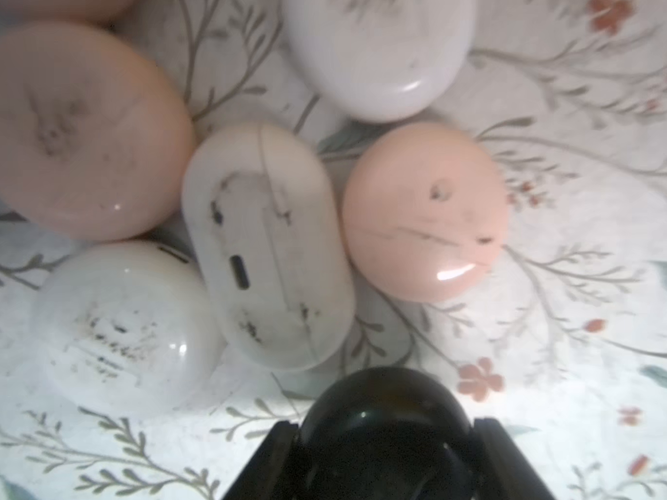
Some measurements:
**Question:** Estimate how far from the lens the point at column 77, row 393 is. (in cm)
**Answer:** Approximately 10 cm.

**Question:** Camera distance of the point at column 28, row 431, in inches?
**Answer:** Somewhere near 5 in.

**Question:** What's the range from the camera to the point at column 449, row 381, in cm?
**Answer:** Roughly 12 cm from the viewpoint.

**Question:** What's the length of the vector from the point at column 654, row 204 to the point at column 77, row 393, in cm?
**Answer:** Approximately 19 cm.

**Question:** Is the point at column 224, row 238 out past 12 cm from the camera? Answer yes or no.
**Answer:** no

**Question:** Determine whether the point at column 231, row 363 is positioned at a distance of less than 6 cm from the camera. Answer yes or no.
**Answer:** no

